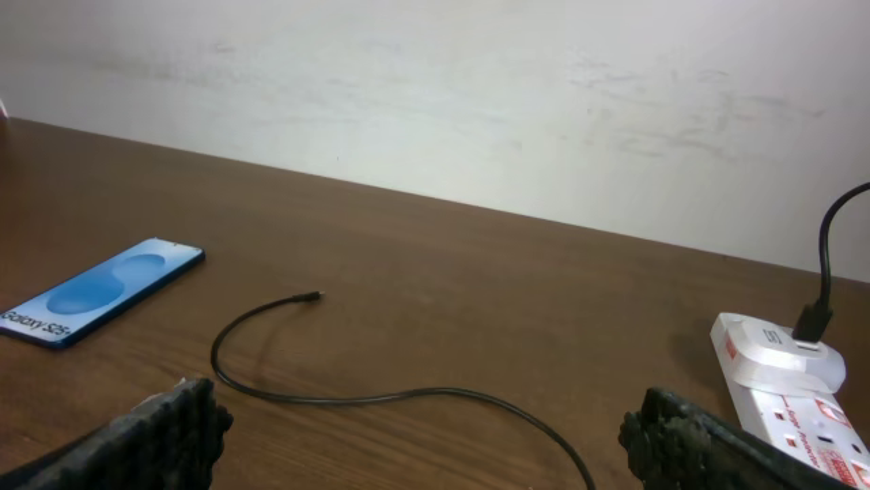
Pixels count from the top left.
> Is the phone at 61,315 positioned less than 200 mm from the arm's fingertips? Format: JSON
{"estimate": false}
